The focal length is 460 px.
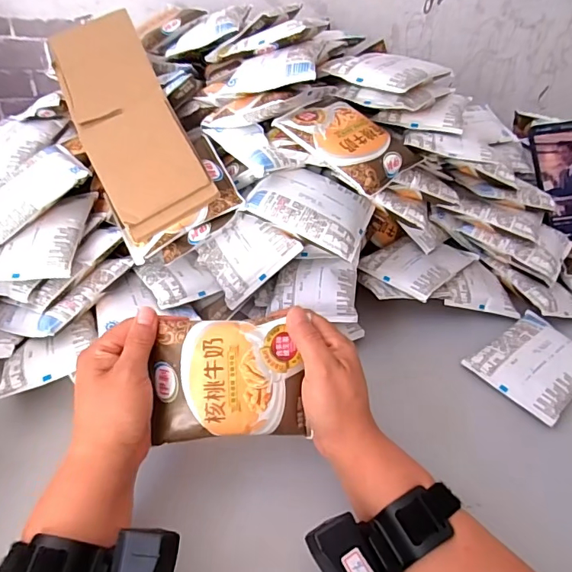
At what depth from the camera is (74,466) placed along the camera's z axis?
0.30 metres

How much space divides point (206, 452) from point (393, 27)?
0.77 m

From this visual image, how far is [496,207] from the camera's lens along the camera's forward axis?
55.2 centimetres

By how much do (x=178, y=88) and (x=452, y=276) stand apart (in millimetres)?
384

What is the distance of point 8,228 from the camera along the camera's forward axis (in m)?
0.46

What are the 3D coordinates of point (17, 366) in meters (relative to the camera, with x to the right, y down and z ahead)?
(-0.253, 0.076, 0.429)

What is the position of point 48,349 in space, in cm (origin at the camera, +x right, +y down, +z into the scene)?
(-22.9, 6.1, 43.8)

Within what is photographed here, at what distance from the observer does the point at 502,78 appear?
2.888 ft

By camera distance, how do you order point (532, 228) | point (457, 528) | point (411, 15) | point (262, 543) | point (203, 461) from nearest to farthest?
point (457, 528), point (262, 543), point (203, 461), point (532, 228), point (411, 15)

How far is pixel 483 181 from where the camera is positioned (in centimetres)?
55.6

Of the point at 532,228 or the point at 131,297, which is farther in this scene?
the point at 532,228

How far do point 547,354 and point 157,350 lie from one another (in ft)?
1.32

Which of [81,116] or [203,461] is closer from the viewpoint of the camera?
[203,461]

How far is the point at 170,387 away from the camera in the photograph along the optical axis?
360 mm

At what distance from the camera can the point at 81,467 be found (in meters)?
0.30

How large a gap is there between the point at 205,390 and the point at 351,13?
715mm

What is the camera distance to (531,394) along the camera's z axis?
45.6cm

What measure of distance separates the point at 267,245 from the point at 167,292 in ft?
0.39

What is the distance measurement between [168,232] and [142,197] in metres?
0.04

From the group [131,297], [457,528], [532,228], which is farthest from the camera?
[532,228]

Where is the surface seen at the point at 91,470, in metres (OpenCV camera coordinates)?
(-0.129, 0.122, 0.302)

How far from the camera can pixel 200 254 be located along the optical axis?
0.52 meters
